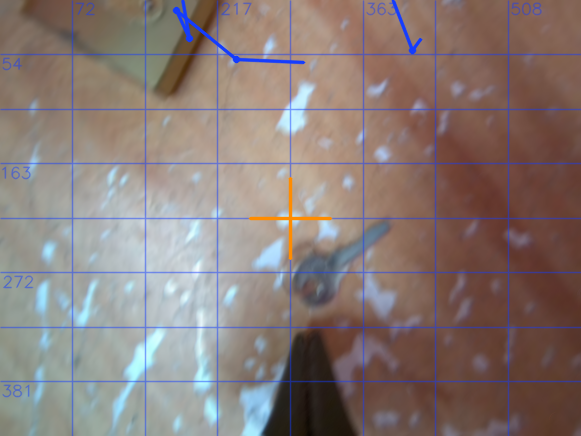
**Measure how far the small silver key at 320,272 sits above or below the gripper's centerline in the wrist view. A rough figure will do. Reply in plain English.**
Roughly 17 mm up.

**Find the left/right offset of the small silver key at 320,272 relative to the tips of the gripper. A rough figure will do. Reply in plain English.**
Just about 6 mm right.

